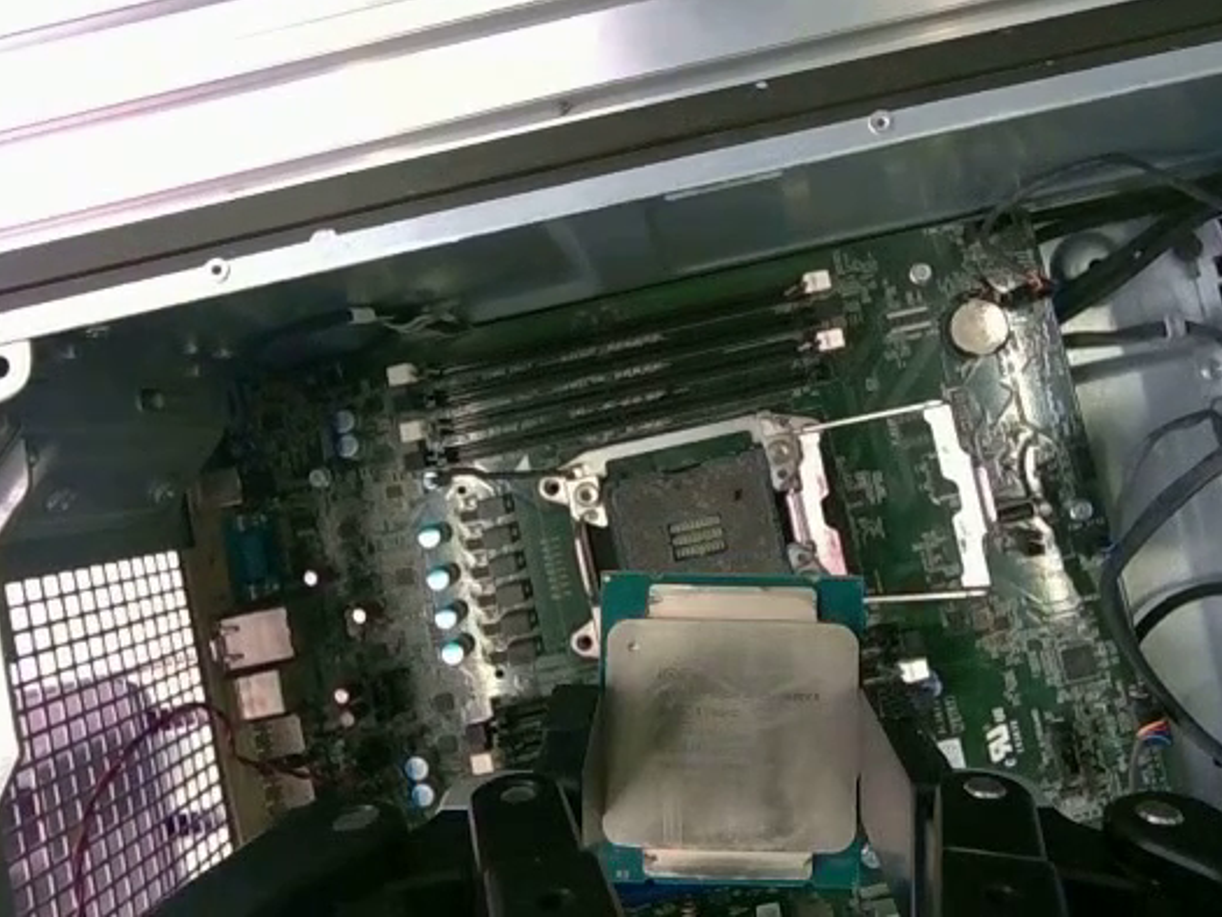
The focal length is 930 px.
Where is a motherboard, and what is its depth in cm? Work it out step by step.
Pixel: (846, 410)
Endpoints: (237, 659), (1097, 508)
Apparent size = sqrt((1097 - 237)**2 + (659 - 508)**2) = 873 px
Real size ~ 29.6 cm
Depth = focal length * real size / apparent size = 930 * 29.6 / 873 = 31.5 cm
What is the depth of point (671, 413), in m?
0.330
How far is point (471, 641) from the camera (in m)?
0.325
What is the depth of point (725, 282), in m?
0.332
